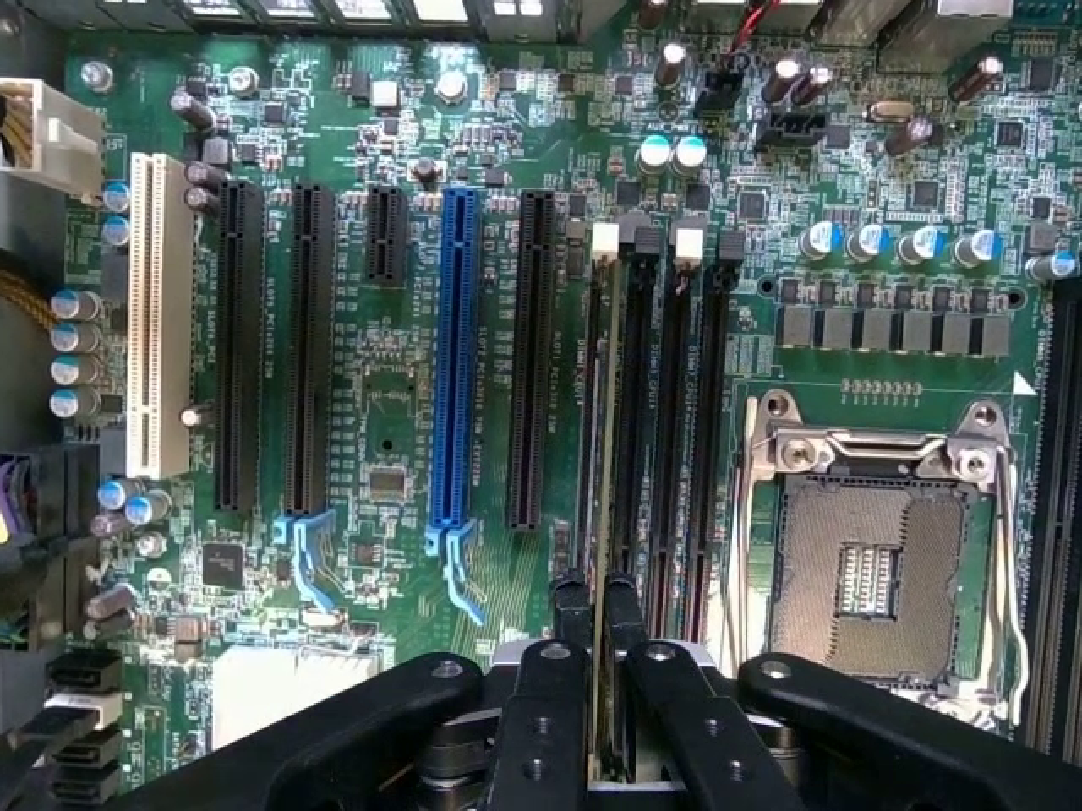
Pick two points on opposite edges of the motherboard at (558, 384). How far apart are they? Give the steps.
Real span ≈ 27.3 cm
Opposite edges: (56, 412), (1049, 357)
Apparent span = √((1049 − 56)² + (412 − 357)²) = 995 px
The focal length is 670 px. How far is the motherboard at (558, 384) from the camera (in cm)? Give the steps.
Depth = focal length × real span / apparent span = 670 × 27.3 / 995 = 18.4 cm
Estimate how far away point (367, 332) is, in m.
0.187
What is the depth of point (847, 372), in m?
0.181
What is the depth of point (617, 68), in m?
0.180
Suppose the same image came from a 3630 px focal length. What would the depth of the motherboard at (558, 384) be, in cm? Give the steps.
Depth = focal length × real span / apparent span = 3630 × 27.3 / 995 = 99.6 cm
